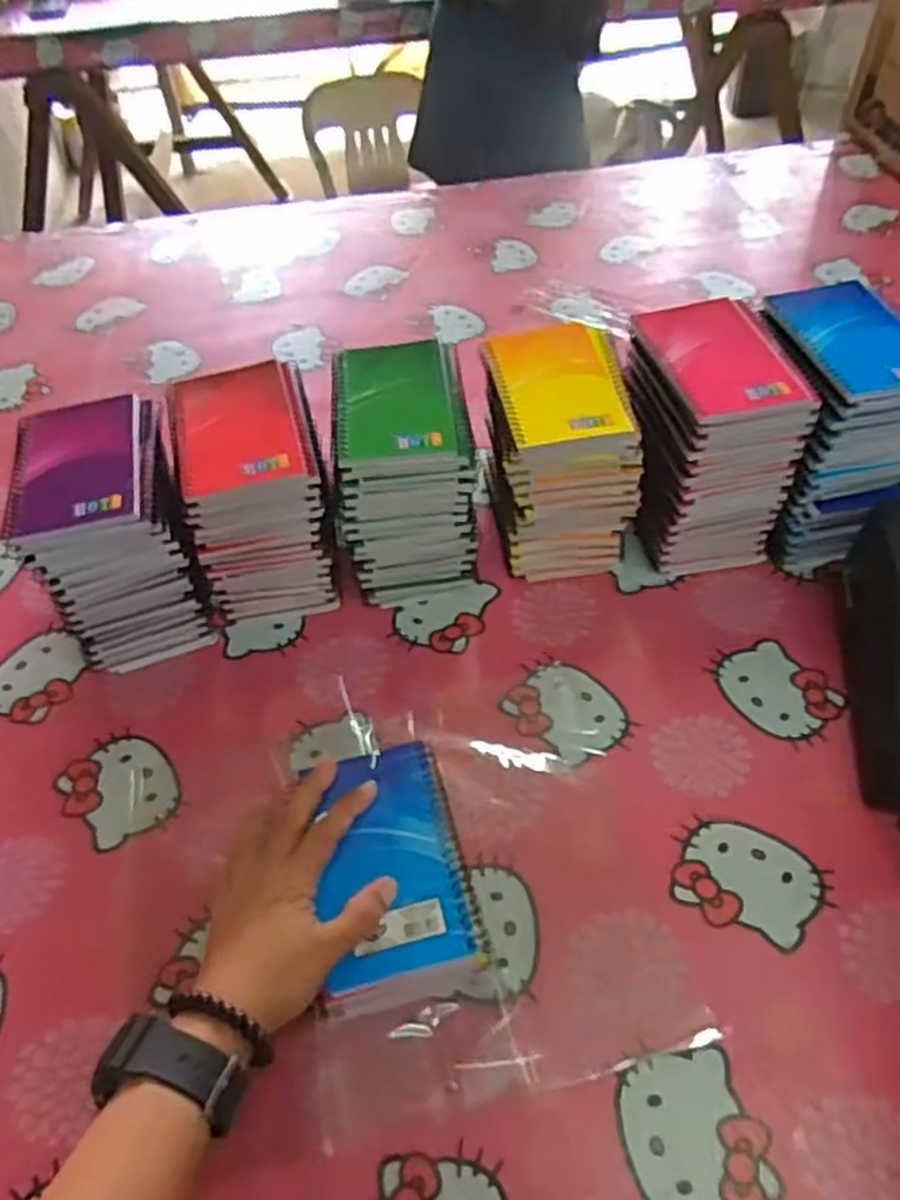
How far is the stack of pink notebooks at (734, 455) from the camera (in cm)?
62.3
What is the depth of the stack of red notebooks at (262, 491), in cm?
60.9
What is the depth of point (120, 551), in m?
0.55
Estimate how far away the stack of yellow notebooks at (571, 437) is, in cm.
63.1
